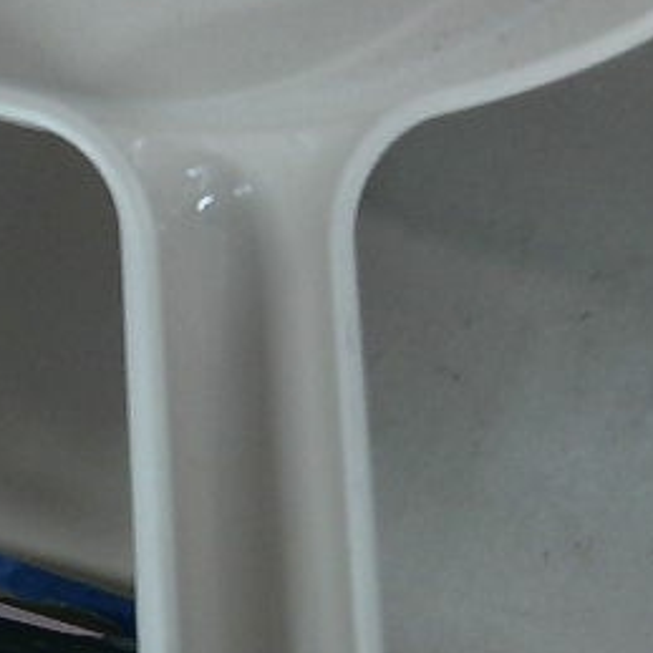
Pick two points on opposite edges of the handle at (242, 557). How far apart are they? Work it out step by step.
True size: about 2.8 cm
Opposite edges: (136, 562), (370, 552)
Apparent size = sqrt((370 - 136)^2 + (562 - 552)^2) = 234 px
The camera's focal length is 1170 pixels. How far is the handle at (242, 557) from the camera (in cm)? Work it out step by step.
Distance from the camera = focal length * true size / apparent size = 1170 * 2.8 / 234 = 14.0 cm
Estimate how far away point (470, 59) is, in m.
0.175
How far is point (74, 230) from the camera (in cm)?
31.1
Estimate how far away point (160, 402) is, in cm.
14.4
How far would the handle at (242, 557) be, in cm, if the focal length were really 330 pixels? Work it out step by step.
Distance from the camera = focal length * true size / apparent size = 330 * 2.8 / 234 = 3.9 cm
